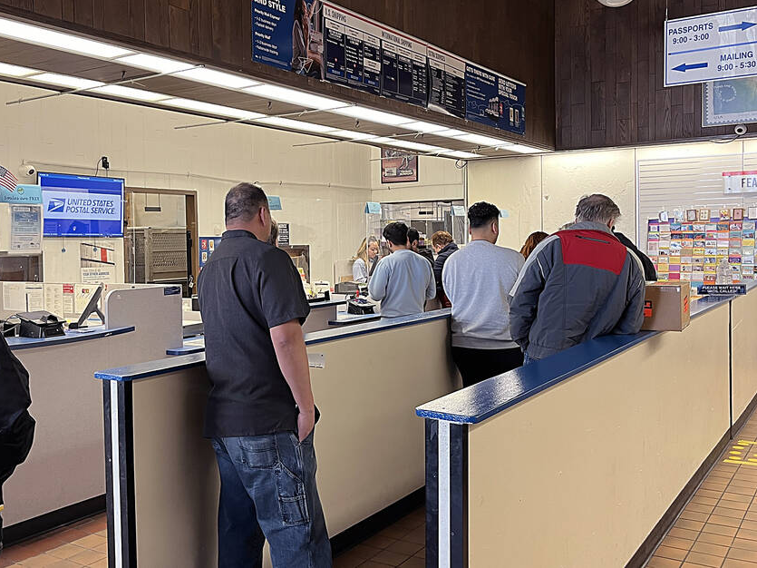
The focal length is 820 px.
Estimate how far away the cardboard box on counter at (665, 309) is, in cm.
374.4
